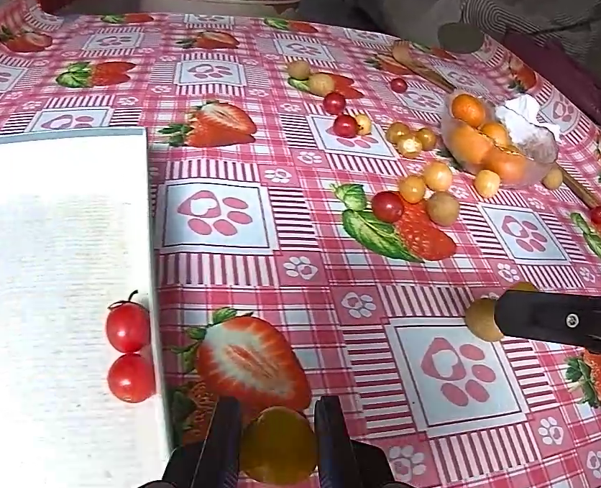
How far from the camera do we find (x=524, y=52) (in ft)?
3.875

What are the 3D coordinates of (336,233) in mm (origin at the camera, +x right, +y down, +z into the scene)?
(23, -7, 291)

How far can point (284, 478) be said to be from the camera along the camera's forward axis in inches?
4.13

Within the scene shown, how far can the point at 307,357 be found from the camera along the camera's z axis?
0.216 metres

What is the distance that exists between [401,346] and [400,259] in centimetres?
7.0

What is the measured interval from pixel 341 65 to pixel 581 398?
478 millimetres

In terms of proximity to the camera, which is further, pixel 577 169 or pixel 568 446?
pixel 577 169

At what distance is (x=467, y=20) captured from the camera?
1.456 metres

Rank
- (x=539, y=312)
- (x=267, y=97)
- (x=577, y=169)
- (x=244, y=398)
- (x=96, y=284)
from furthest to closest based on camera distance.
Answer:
(x=577, y=169), (x=267, y=97), (x=96, y=284), (x=244, y=398), (x=539, y=312)

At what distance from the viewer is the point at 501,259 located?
30.9 centimetres

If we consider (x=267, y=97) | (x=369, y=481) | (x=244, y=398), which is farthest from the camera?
(x=267, y=97)

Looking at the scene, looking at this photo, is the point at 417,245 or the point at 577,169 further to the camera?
the point at 577,169

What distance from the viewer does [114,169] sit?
0.932 feet

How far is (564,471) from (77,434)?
0.247 meters

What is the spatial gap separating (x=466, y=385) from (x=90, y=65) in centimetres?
48.3

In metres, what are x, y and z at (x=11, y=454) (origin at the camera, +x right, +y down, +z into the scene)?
(-0.120, 0.084, 0.140)

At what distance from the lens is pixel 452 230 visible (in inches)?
12.70

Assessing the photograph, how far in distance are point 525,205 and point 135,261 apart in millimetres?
342

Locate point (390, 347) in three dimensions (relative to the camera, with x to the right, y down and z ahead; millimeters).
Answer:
(48, 55, 230)

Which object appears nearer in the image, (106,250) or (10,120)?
(106,250)

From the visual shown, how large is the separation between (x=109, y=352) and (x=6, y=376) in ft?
0.172

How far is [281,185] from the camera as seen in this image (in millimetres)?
319

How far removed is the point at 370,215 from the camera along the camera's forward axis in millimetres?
313
